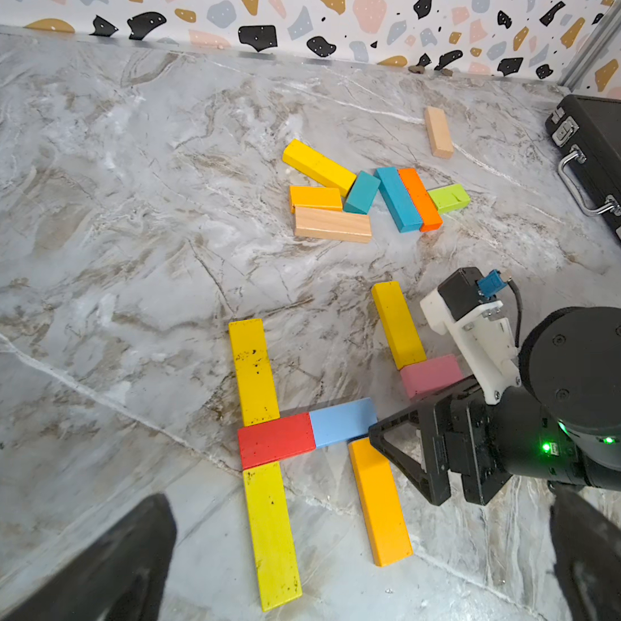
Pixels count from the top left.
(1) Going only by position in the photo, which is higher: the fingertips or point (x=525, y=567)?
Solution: the fingertips
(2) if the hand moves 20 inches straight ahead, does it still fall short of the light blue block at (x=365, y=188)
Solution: no
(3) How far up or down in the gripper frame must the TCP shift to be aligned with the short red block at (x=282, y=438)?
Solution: down 6.0 inches
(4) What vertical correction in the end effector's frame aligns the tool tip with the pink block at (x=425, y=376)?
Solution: down 6.0 inches
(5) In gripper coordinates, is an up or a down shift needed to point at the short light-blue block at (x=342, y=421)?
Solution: down
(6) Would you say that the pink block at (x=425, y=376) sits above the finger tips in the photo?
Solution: yes
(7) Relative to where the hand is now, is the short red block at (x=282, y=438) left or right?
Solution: left
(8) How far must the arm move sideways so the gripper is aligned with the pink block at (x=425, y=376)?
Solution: right 2.6 inches
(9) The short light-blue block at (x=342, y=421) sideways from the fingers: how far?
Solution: left 0.6 inches
